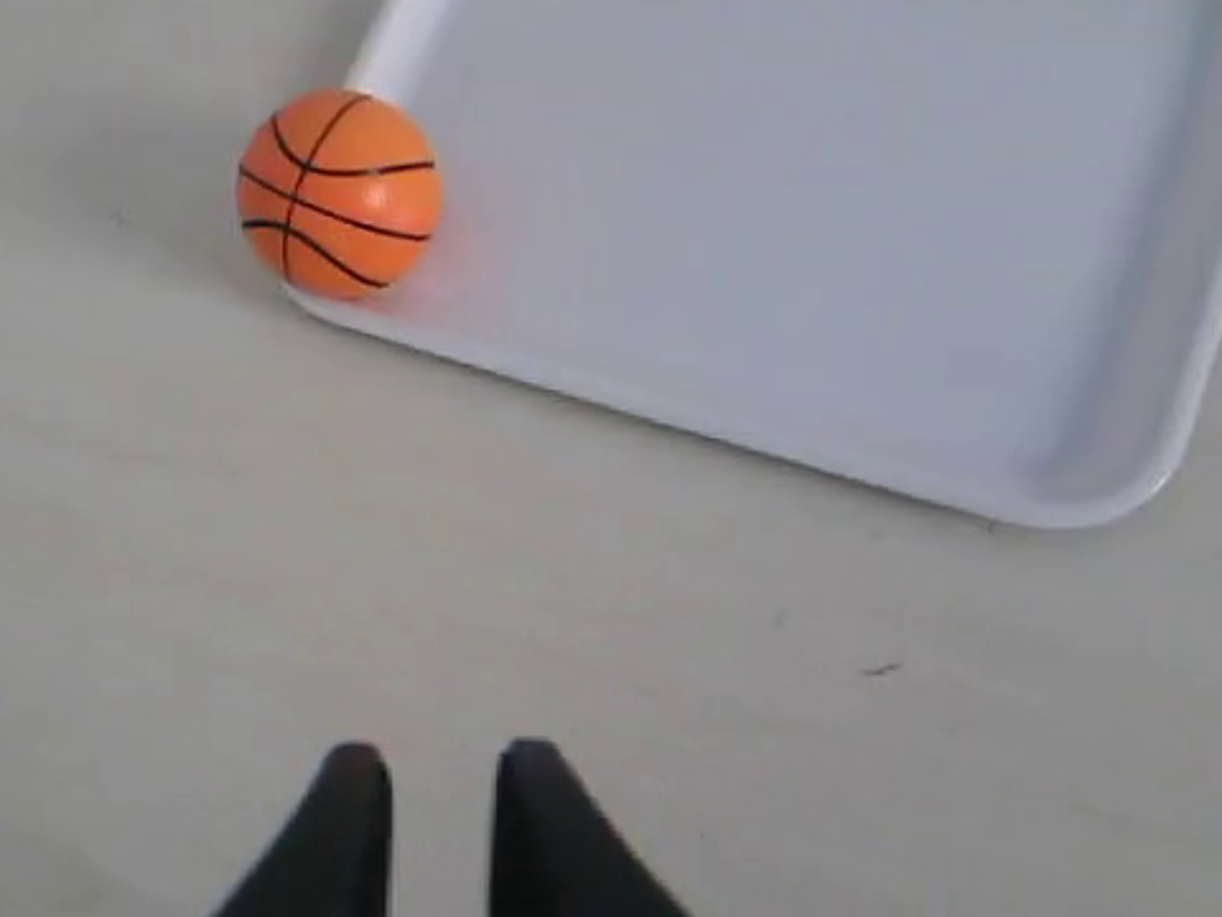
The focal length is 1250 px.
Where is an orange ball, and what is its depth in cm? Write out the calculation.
Location: (339, 192)
Opposite edges: (293, 286), (386, 99)
Apparent size = √((386 − 293)² + (286 − 99)²) = 209 px
Actual size ≈ 5.9 cm
Distance = focal length × actual size ÷ apparent size = 1250 × 5.9 ÷ 209 = 35.3 cm
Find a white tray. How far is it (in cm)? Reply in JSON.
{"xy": [1067, 490], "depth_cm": 31.3}
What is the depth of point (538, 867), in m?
0.09
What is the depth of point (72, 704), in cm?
37.8
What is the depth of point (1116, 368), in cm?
32.2
